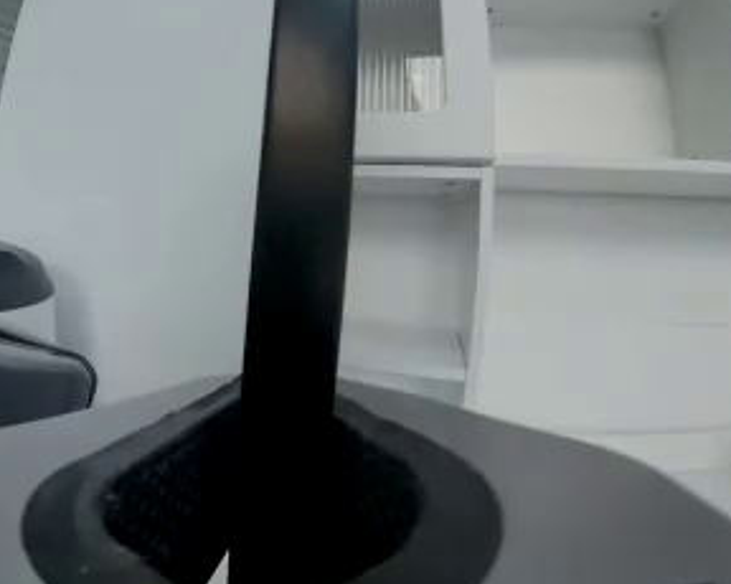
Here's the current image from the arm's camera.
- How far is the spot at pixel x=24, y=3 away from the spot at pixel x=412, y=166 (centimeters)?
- It's about 180.5 cm.
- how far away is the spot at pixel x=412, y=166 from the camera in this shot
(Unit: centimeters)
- That's 46.4 cm.
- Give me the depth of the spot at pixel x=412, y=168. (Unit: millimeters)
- About 465 mm from the camera.
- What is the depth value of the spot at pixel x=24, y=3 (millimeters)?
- 879 mm from the camera.
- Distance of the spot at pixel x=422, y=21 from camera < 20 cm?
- No
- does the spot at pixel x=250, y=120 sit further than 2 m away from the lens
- No
